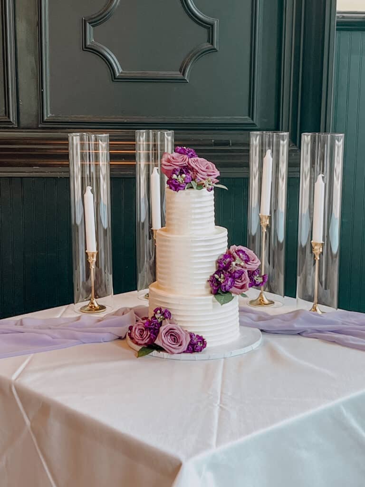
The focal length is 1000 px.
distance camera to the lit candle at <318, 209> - 2.38m
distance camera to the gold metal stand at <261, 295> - 2.54m
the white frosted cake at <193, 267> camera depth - 2.14m
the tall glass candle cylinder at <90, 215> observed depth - 2.42m
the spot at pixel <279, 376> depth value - 2.02m
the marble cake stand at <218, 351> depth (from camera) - 2.12m
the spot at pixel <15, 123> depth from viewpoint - 3.19m
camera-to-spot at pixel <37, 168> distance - 3.17m
